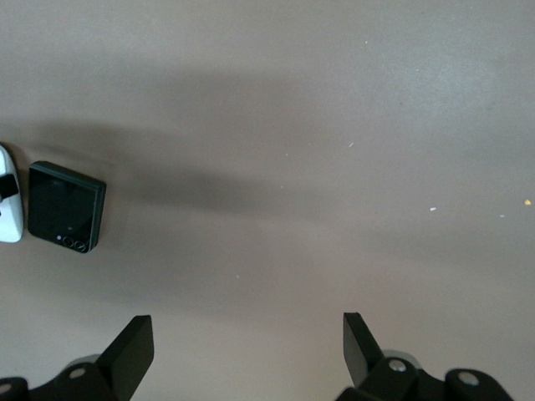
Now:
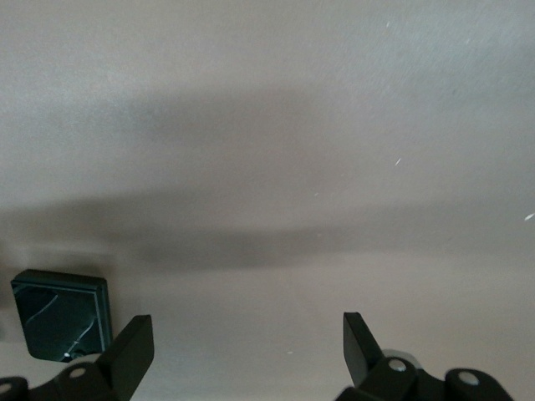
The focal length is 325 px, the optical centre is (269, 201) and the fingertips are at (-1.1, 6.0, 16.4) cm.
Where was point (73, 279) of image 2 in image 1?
[80, 177]
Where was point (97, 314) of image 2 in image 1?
[93, 209]
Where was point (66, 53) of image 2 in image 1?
out of view
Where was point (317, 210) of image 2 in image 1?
[284, 167]
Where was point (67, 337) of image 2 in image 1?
[63, 222]
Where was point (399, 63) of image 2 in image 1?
[368, 72]
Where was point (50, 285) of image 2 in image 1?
[61, 176]
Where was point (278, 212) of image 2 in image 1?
[255, 162]
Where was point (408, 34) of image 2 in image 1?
[378, 53]
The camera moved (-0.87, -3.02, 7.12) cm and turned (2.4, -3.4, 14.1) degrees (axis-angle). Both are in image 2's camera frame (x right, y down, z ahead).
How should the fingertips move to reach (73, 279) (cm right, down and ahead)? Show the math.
Same point in image 1: (80, 177)
Lens distortion: small
Without the rotation = (80, 177) rotated by (-2.4, 3.4, -14.1) degrees = (106, 234)
Parallax in y = 234 − 279 = -45 px
Pixels from centre = 234 − 201 = 33 px
Depth = (focal length × move down − pixels from centre × move ahead) ÷ parallax = (325 × (-3.02) − 33 × 7.12) ÷ (-45) = (-981.5 − 234.96) ÷ (-45) = -1216.46 ÷ (-45) = 27.0 cm
Right of the camera ≈ -16.5 cm
Down from the camera ≈ 6.6 cm
Offset = (right, down, depth) − fingertips = (-16.5, 6.6, 27.0) − (-1.1, 6.0, 16.4) = (-15.4, 0.6, 10.6) cm
Between the fingers? no
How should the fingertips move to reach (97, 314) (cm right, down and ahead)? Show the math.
Same point in image 1: (93, 209)
Lens distortion: small
Without the rotation = (93, 209) rotated by (-2.4, 3.4, -14.1) degrees = (125, 261)
Parallax in y = 261 − 314 = -53 px
Pixels from centre = 261 − 201 = 60 px
Depth = (focal length × move down − pixels from centre × move ahead) ÷ parallax = (325 × (-3.02) − 60 × 7.12) ÷ (-53) = (-981.5 − 427.2) ÷ (-53) = -1408.7 ÷ (-53) = 26.6 cm
Right of the camera ≈ -14.3 cm
Down from the camera ≈ 9.4 cm
Offset = (right, down, depth) − fingertips = (-14.3, 9.4, 26.6) − (-1.1, 6.0, 16.4) = (-13.2, 3.4, 10.2) cm
Between the fingers? no
